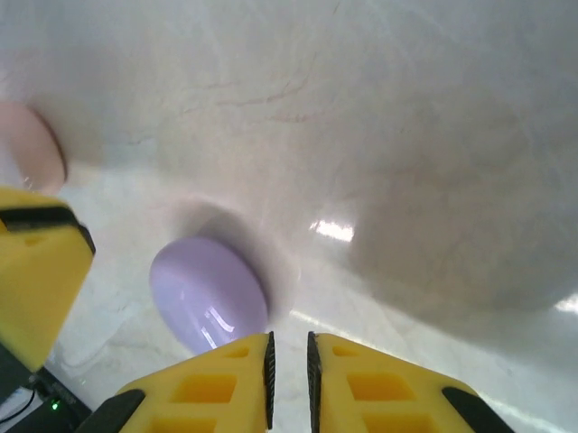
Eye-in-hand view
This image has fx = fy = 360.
If the photo were flipped vertically, which side would the pale pink round case near <32, 144> be on, right or left?
(A) left
(B) right
Answer:
A
Should the operator aim the camera further right or left to push the pale pink round case near <32, 144> out of the frame sooner?
(A) left
(B) right
Answer:
B
